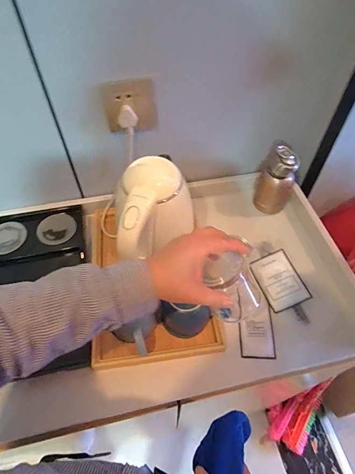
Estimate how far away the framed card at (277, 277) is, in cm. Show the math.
Opposite edges: (265, 255), (294, 306)
Actual span ≈ 11.3 cm
Span in pixels = √((294 - 265)² + (306 - 255)²) = 59 px
Focal length ≈ 300 px
Depth = focal length · actual span / span in pixels = 300 · 11.3 / 59 = 57.5 cm
